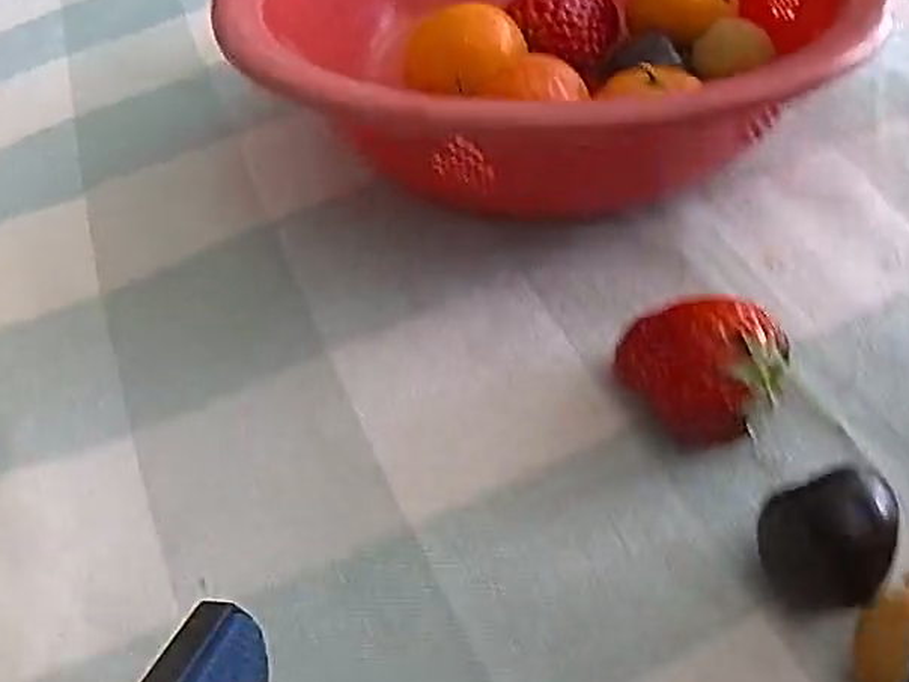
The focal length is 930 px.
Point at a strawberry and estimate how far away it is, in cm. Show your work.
Location: (699, 368)
Edge pixels: (650, 418), (757, 305)
Span in pixels = sqrt((757 - 650)**2 + (418 - 305)**2) = 156 px
True span ~ 3.3 cm
Depth = focal length * true span / span in pixels = 930 * 3.3 / 156 = 19.7 cm
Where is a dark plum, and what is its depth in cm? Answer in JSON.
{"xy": [826, 536], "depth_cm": 16.8}
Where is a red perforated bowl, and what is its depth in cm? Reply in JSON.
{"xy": [774, 100], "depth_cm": 19.6}
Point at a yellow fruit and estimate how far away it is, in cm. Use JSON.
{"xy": [890, 646], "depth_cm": 15.6}
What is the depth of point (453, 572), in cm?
18.6
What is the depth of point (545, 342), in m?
0.227
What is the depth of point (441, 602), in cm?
18.2
